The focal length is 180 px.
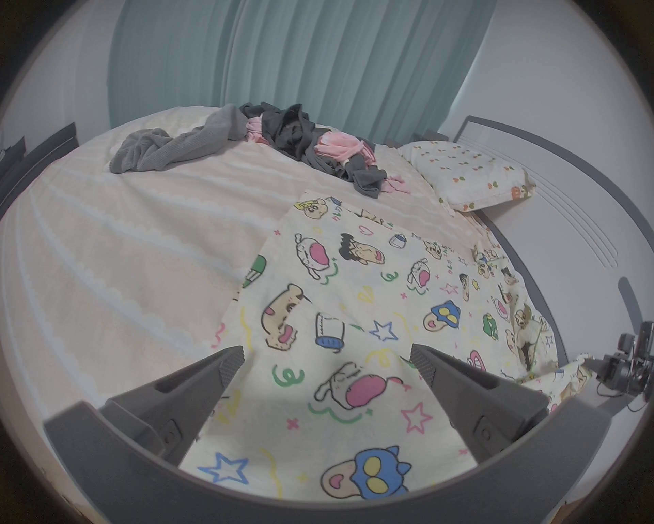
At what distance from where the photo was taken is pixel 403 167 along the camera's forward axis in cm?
60.8

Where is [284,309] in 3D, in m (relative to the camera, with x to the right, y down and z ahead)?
(-0.032, 0.037, 0.134)

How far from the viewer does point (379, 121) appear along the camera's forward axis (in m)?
1.11

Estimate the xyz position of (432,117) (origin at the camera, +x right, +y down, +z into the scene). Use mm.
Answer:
(854, -1162, 1035)

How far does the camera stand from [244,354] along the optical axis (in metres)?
0.10

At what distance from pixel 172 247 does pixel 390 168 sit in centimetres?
66.0

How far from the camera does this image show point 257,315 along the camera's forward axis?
123 millimetres

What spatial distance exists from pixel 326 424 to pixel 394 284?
0.15 m

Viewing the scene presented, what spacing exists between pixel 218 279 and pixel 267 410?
11.3 cm

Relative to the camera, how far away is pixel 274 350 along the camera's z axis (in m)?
0.11

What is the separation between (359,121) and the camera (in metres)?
1.11

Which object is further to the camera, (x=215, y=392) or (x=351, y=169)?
(x=351, y=169)

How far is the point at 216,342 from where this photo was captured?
0.11m

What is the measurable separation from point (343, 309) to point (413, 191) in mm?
463

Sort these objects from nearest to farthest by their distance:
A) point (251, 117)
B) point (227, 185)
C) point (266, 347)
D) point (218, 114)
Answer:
point (266, 347) < point (227, 185) < point (218, 114) < point (251, 117)

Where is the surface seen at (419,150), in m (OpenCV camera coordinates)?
(0.474, -0.569, 0.744)

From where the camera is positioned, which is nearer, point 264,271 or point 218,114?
point 264,271

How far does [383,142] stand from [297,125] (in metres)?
1.25

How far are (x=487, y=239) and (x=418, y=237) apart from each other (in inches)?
16.13

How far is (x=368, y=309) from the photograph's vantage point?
0.537 ft

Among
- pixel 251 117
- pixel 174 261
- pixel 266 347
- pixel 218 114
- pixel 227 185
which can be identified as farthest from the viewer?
pixel 251 117

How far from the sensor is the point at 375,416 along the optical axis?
0.311 feet

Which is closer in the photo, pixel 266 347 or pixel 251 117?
pixel 266 347
